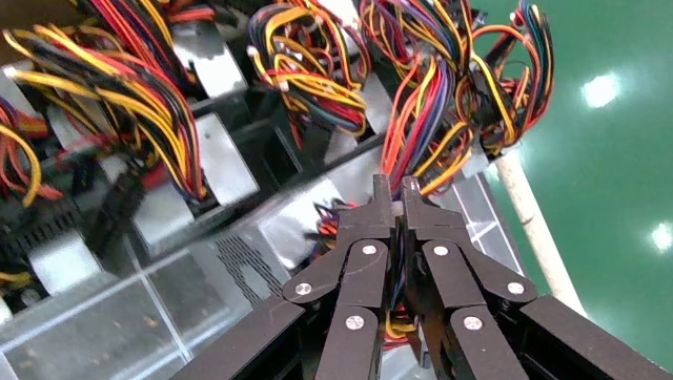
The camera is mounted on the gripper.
Let me know the depth of the surface at (641,68).
[A] 3.81 m
[B] 1.32 m
[C] 2.24 m

[C] 2.24 m

What's the depth of the surface at (557,145) in this frame?
[A] 1.94 m
[B] 3.13 m

[A] 1.94 m

How far away from the viewer does the surface at (32,206) sit?
[A] 0.28 m
[B] 0.42 m
[C] 0.18 m

[A] 0.28 m

Any idea how far the surface at (557,145) is from the surface at (416,40)?
[A] 1.82 m
[B] 1.16 m

[A] 1.82 m

How far is it from the surface at (641,68) over to the surface at (151,317)?
[A] 4.54 m
[B] 2.62 m
[C] 1.51 m
[D] 0.87 m

[B] 2.62 m

What's the z-distance of the surface at (51,354) from the camera?
[A] 0.22 m
[B] 0.39 m

[B] 0.39 m

Find the distance between the surface at (51,354) and the surface at (32,206).
[A] 0.74 m
[B] 0.18 m
[C] 0.37 m

[B] 0.18 m

